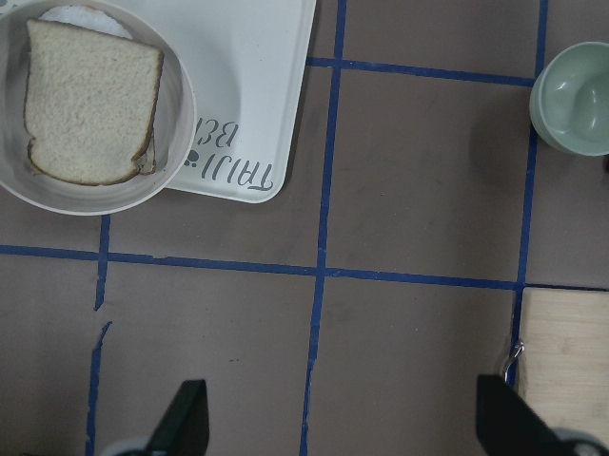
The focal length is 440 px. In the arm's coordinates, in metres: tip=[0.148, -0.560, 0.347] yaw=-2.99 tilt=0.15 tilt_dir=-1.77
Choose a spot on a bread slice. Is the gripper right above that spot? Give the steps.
Bread slice: pixel (93, 81)
Spot straight below the gripper: (302, 288)
Error right in the picture ≈ -0.198 m
Error up in the picture ≈ 0.210 m
Picture right, in the arm's axes = (cos(yaw), sin(yaw)) = (cos(-2.99), sin(-2.99)) = (-0.989, -0.151)
Picture up, in the arm's axes = (-sin(yaw), cos(yaw)) = (0.151, -0.989)
Move = error right × picture right + error up × picture up = -0.198 × (-0.989, -0.151) + 0.210 × (0.151, -0.989) = (0.228, -0.178) m
New position = tip + move = (0.148, -0.560) + (0.228, -0.178) = (0.376, -0.738) m
Length of the move = √(0.228² + (-0.178)²) = 0.289 m
Lined up (within 0.02 m)? 0.289 ≥ 0.02, so no
